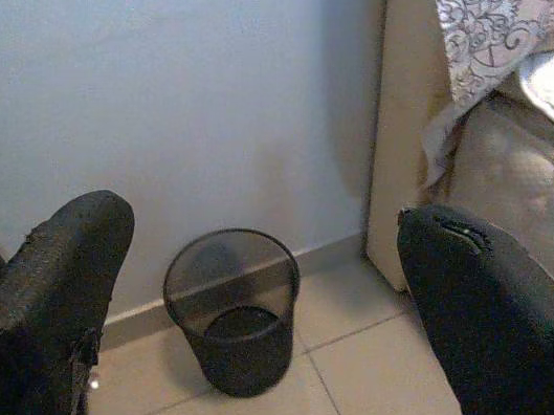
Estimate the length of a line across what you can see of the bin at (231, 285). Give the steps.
True span ~ 31.6 cm
Opposite edges: (220, 391), (237, 229)
Span in pixels = sqrt((237 - 220)**2 + (391 - 229)**2) = 163 px
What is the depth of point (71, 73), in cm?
62.4
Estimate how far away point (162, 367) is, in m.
0.885
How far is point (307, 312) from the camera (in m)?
0.912
